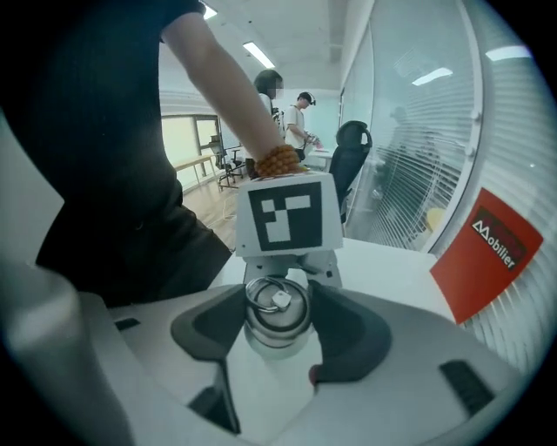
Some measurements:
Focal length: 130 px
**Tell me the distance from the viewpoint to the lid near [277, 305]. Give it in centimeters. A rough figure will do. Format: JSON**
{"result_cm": 9}

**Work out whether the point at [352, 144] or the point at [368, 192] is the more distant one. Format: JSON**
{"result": "point at [368, 192]"}

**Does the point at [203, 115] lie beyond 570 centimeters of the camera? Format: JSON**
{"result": false}

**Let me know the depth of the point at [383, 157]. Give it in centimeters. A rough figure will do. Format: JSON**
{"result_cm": 74}

